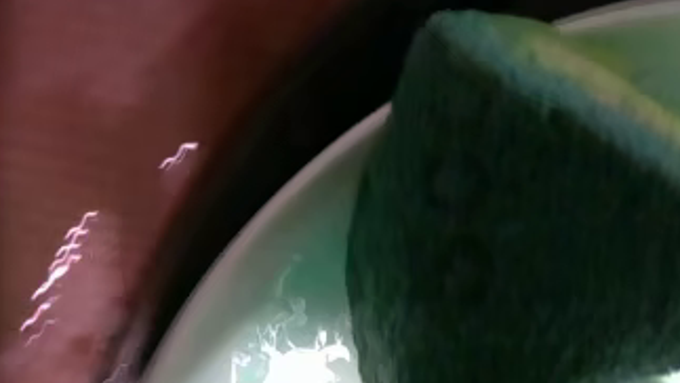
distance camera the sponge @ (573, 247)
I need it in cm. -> 7.7 centimetres
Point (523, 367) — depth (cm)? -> 7.6 centimetres
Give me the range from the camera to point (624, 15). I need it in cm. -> 9.3 centimetres
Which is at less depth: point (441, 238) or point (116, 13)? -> Point (441, 238)
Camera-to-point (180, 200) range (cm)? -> 11.5 centimetres
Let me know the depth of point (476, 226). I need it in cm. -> 7.8 centimetres
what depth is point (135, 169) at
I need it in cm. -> 11.4 centimetres
